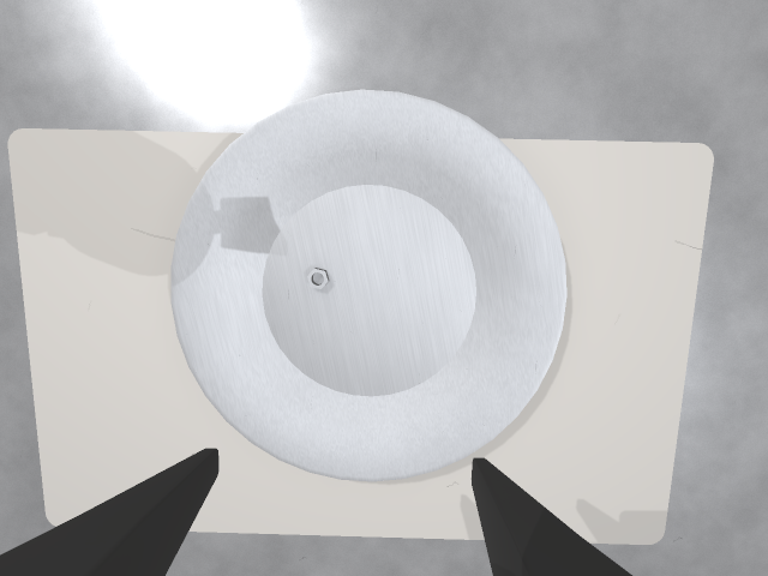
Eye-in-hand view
The plate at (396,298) sits on which side of the fingers, left or right? From what I can see, right.
The nut sits on which side of the fingers, left or right? From what I can see, left.
Pixel (84,124) sits on which side of the fingers, left or right? From what I can see, left.
Pixel (504,469) sits on which side of the fingers, left or right? From what I can see, right.
Pixel (208,106) sits on which side of the fingers, left or right? From what I can see, left.
To get the nut straight ahead of the gripper, up or down in its camera view? Move the hand up.
